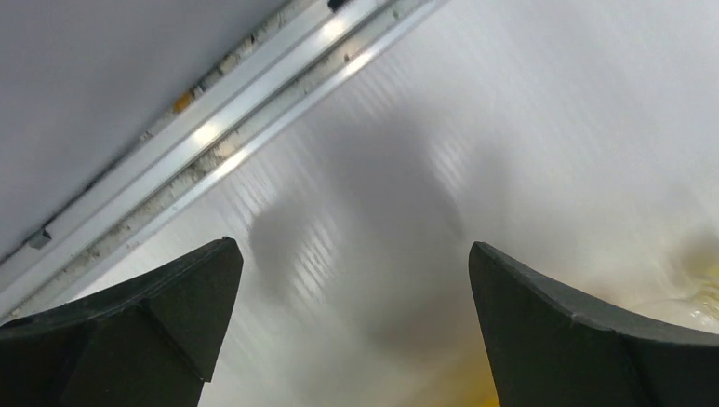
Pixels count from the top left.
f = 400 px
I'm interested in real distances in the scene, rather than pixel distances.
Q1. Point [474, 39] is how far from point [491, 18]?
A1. 0.9 centimeters

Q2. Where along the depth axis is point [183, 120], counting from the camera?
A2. 16.7 centimeters

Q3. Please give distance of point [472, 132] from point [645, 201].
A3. 7.1 centimeters

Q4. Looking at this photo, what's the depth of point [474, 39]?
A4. 14.8 centimeters

